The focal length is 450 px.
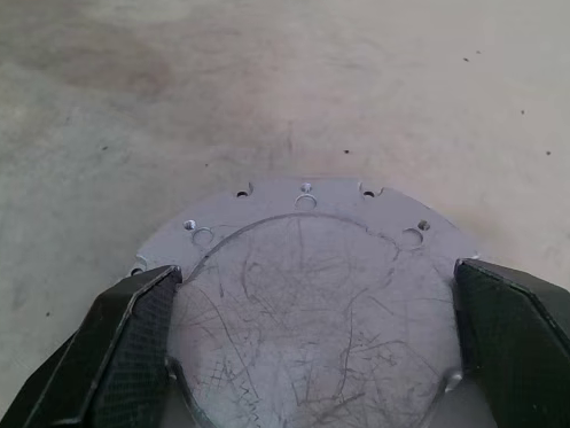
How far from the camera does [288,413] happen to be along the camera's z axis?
0.083m

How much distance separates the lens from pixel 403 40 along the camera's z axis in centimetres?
21.1

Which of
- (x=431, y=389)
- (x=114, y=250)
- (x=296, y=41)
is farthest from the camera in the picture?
(x=296, y=41)

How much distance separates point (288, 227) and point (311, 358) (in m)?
0.034

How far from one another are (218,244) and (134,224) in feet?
0.174

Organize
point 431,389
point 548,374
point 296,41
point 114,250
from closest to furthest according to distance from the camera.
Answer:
point 548,374, point 431,389, point 114,250, point 296,41

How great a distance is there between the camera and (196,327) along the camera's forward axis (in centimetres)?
9.4

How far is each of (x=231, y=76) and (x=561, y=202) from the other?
0.444ft

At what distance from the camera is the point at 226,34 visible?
0.209m

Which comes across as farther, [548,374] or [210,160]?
[210,160]

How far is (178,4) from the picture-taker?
0.221m

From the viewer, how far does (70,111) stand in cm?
18.0

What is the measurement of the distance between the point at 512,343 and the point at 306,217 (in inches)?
2.12

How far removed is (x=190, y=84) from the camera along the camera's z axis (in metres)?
0.190

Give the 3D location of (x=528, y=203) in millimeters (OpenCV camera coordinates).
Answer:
(85, -3, 159)

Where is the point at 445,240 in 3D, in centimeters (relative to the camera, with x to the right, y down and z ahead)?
(3.9, 0.7, 11.1)

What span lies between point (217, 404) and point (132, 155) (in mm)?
110

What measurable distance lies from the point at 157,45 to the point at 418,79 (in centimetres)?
11.4

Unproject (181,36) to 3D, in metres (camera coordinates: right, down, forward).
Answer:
(-0.047, -0.080, 0.207)

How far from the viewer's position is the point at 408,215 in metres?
0.115

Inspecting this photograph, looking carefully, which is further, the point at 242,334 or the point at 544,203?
the point at 544,203

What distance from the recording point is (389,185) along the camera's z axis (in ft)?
0.536

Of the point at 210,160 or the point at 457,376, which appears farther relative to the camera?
the point at 210,160
